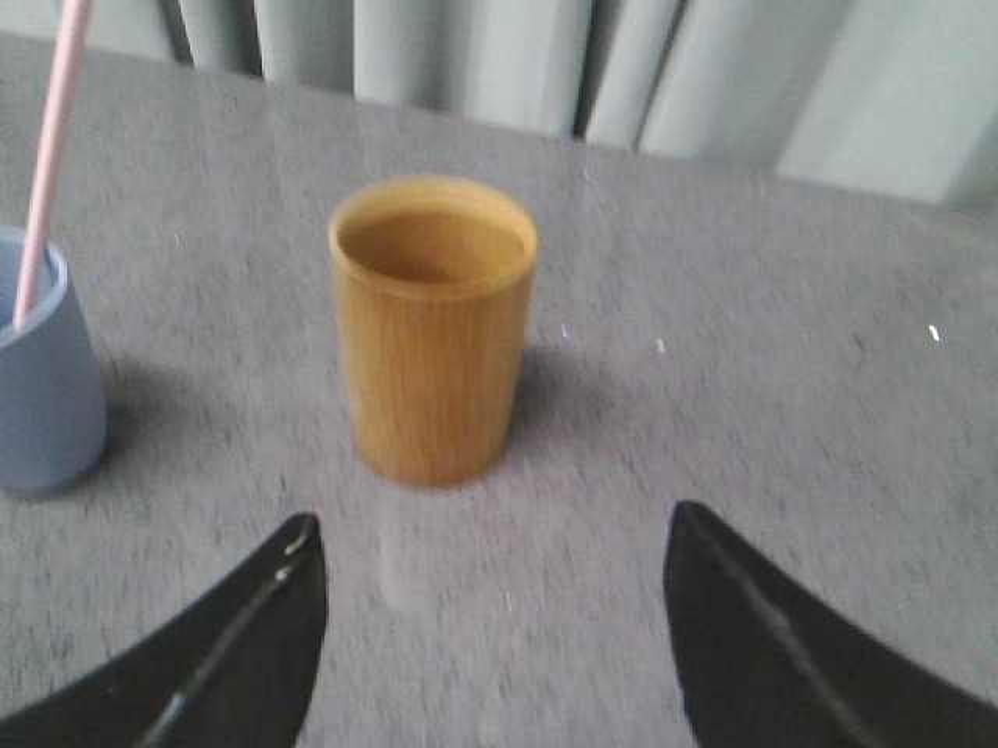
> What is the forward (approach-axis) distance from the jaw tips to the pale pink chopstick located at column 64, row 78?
18.9 cm
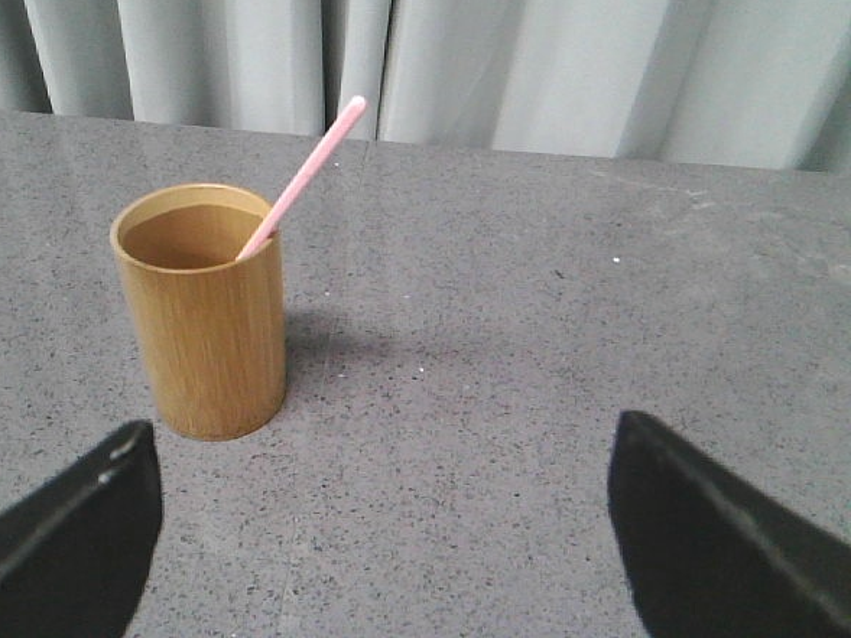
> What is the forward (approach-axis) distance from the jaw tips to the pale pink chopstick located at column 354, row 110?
21.1 cm
